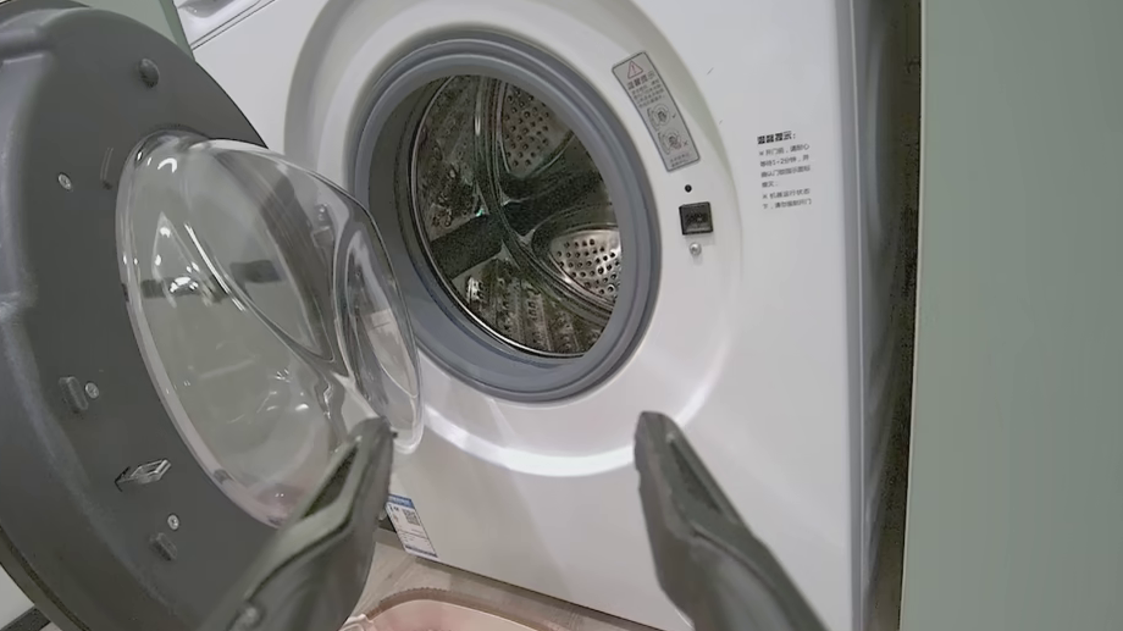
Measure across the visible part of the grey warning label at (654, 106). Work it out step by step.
Real size ≈ 8.3 cm
Edge pixels: (628, 59), (687, 165)
Apparent size = √((687 − 628)² + (165 − 59)²) = 121 px
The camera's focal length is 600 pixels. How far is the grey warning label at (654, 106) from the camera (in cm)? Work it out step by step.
Depth = focal length × real size ÷ apparent size = 600 × 8.3 ÷ 121 = 41.2 cm
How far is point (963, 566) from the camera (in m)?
0.439
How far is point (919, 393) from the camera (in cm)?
39.7
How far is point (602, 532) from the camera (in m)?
0.633
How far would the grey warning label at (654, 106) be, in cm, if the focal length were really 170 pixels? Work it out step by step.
Depth = focal length × real size ÷ apparent size = 170 × 8.3 ÷ 121 = 11.7 cm
